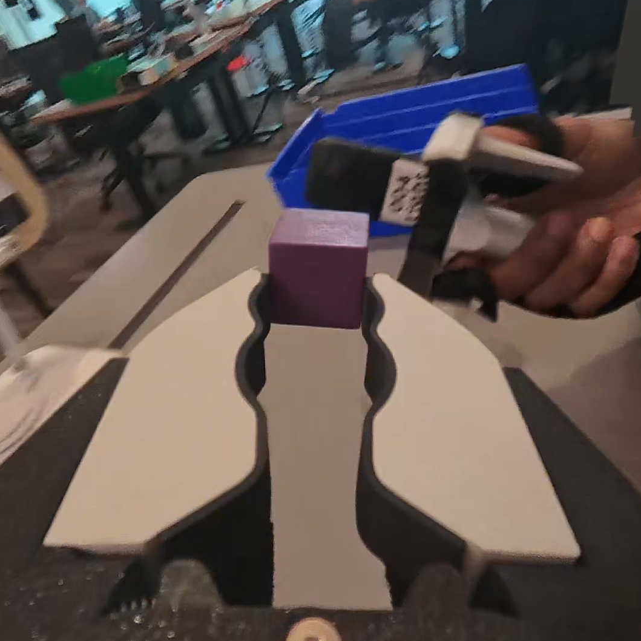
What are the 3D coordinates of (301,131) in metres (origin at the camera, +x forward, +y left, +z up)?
(0.641, 0.025, 0.251)

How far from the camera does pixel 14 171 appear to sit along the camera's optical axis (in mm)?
474

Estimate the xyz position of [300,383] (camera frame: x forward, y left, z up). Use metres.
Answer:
(0.430, 0.018, -0.055)

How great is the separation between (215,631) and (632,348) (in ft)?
1.28

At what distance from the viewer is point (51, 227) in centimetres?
332.5

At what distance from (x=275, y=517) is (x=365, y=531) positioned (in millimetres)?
281

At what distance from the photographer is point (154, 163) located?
146.58 inches

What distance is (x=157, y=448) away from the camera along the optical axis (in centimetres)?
7.5

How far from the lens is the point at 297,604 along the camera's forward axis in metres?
0.29

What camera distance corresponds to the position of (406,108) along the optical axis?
2.168ft

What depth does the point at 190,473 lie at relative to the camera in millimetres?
72

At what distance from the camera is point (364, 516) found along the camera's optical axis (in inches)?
3.01

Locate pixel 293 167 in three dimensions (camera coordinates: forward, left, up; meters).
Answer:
(0.622, 0.035, 0.197)

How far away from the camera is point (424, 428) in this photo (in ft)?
0.26
